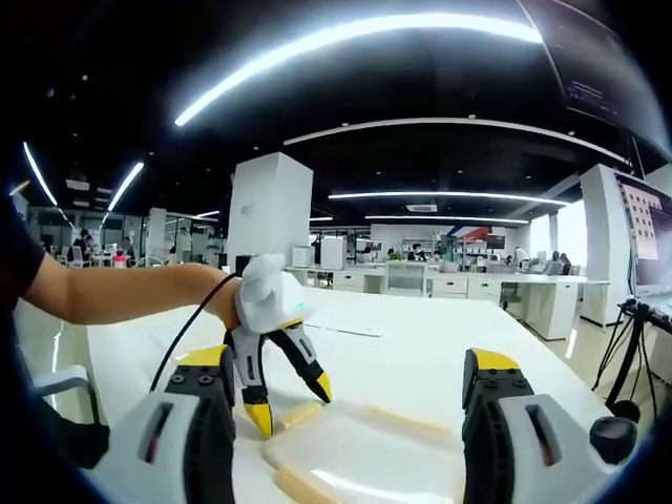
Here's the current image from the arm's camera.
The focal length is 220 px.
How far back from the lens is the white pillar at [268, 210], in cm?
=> roughly 319.6 cm
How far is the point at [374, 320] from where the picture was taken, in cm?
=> roughly 69.1 cm
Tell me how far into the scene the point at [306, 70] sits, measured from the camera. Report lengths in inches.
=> roughly 64.6 in
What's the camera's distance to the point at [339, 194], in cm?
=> roughly 548.9 cm
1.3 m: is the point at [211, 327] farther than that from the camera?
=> no
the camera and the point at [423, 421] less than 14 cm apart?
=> no
